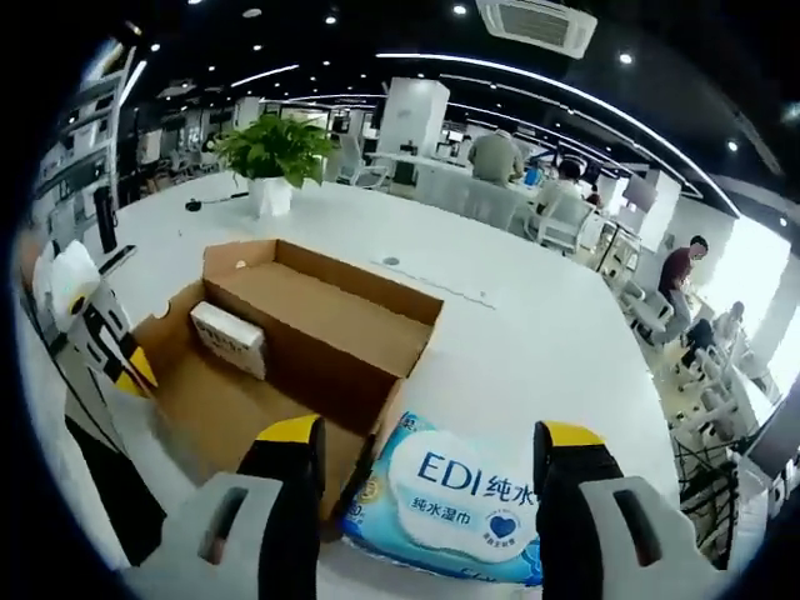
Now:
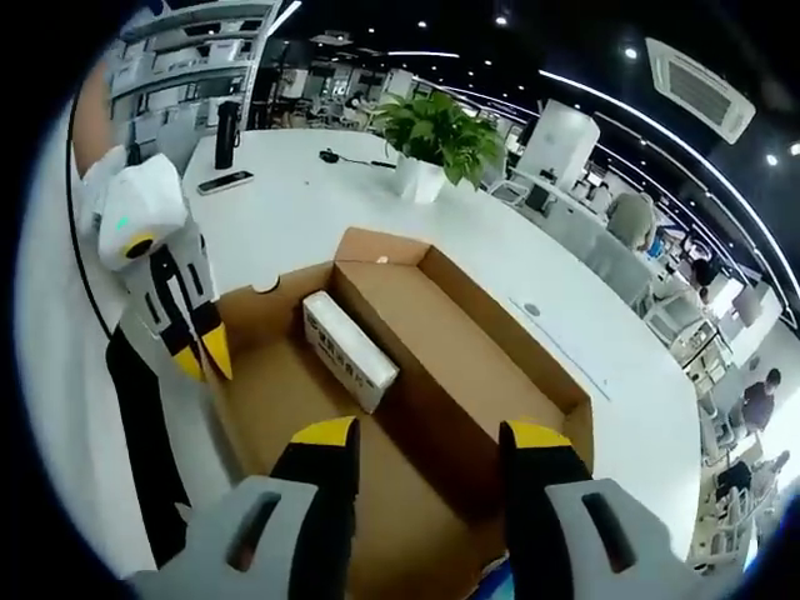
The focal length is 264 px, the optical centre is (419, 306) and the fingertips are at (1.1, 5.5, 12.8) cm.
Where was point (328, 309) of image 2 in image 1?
[206, 310]
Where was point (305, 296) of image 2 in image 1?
[191, 309]
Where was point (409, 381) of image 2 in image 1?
[276, 336]
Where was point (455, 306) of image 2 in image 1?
[312, 279]
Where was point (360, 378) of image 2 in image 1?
[239, 348]
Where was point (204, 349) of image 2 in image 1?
[134, 369]
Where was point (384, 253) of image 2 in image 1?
[240, 258]
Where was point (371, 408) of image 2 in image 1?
[261, 373]
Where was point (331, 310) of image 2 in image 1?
[210, 310]
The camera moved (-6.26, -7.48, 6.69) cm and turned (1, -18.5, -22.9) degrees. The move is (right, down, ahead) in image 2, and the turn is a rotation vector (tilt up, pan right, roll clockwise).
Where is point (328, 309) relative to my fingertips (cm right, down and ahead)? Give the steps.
Match in image 1: (206, 310)
Lens distortion: too large to triangulate
Depth ≈ 24.7 cm
Right of the camera ≈ -8.9 cm
Down from the camera ≈ 0.4 cm
Offset = (right, down, depth) - fingertips = (-8.9, 0.4, 24.7) - (1.1, 5.5, 12.8) = (-10.0, -5.1, 11.9) cm
Between the fingers? no
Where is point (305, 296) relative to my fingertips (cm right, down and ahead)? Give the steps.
Match in image 1: (191, 309)
Lens distortion: too large to triangulate
Depth ≈ 26.0 cm
Right of the camera ≈ -12.0 cm
Down from the camera ≈ -1.0 cm
Offset = (right, down, depth) - fingertips = (-12.0, -1.0, 26.0) - (1.1, 5.5, 12.8) = (-13.1, -6.5, 13.2) cm
Between the fingers? no
